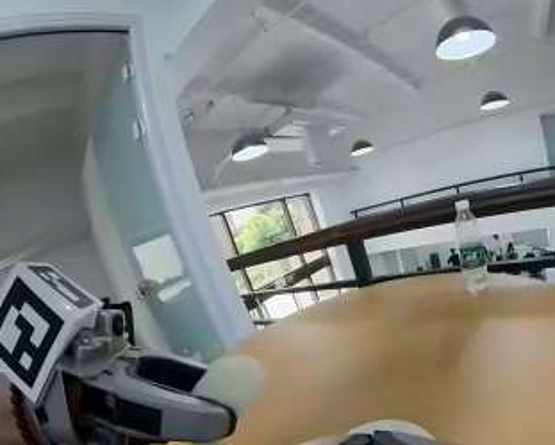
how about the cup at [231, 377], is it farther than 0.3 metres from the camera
no
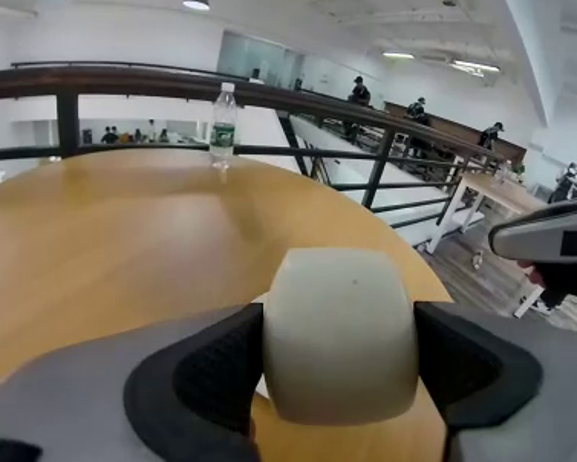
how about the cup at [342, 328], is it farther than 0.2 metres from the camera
no
